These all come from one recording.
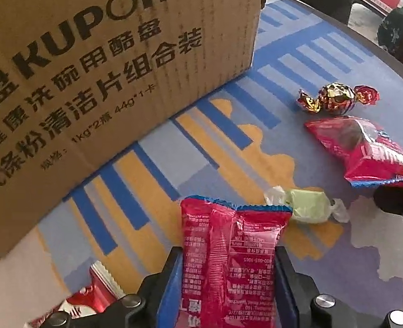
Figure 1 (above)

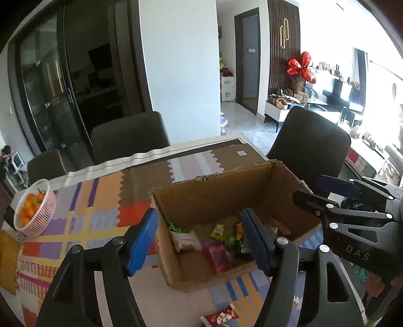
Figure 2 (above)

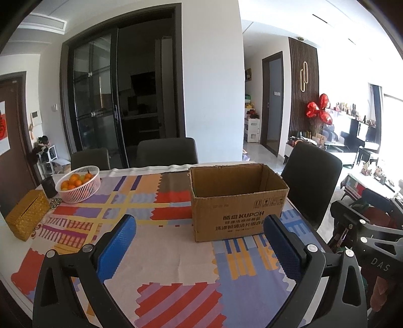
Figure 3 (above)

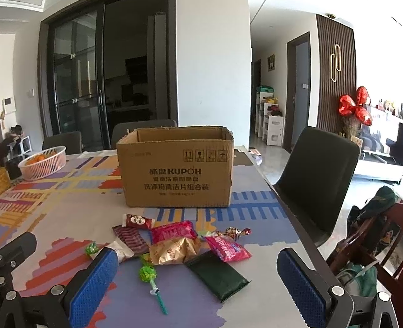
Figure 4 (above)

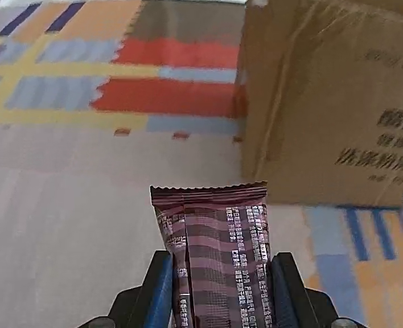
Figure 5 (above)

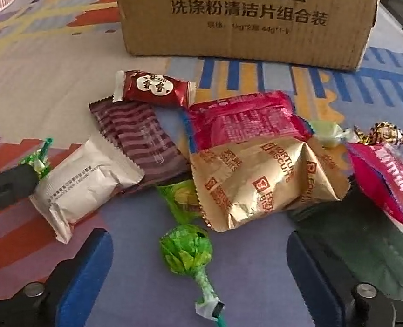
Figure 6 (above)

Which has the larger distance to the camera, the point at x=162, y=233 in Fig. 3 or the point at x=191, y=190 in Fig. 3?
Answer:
point at x=162, y=233 in Fig. 3
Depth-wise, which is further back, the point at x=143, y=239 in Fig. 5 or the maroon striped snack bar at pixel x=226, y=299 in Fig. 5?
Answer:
point at x=143, y=239 in Fig. 5
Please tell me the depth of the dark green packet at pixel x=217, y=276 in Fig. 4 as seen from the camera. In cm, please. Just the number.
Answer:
23.3
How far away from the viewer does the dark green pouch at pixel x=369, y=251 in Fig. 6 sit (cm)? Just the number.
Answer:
13.0
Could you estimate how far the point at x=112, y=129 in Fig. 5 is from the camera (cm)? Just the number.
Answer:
29.7
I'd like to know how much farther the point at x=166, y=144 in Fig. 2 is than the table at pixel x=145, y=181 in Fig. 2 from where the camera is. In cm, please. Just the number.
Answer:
22.4
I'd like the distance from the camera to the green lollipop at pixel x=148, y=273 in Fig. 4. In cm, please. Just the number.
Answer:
22.6
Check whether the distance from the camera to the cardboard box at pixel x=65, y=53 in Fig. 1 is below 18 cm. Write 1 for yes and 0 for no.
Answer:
1
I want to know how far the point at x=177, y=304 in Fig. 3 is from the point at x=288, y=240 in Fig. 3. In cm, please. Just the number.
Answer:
29.6
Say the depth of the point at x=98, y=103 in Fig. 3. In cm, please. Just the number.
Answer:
139.2
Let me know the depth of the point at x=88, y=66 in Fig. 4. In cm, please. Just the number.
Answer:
152.0
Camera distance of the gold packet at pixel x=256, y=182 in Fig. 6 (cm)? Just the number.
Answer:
13.0
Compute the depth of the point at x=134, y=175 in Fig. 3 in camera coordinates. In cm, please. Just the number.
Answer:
73.0
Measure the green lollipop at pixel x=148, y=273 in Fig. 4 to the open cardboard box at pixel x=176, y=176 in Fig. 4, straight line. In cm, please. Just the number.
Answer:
20.2
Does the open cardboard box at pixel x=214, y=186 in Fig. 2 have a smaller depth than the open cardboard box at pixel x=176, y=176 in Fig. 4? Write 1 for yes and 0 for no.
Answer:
1
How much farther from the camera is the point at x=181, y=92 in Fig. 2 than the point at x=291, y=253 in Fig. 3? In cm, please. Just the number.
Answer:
109.7
